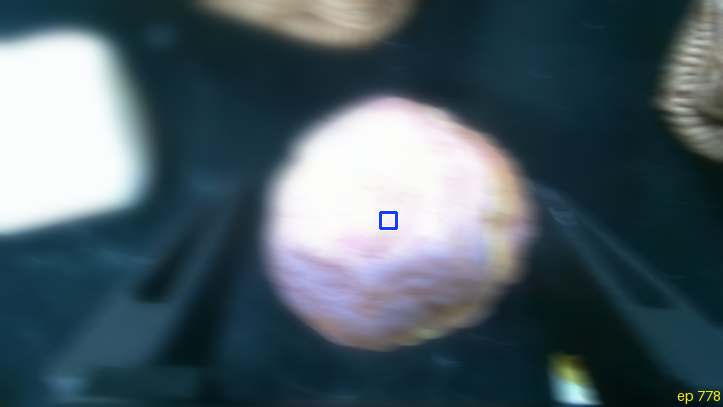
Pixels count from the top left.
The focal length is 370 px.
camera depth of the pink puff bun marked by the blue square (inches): 3.2
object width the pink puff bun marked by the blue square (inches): 2.6
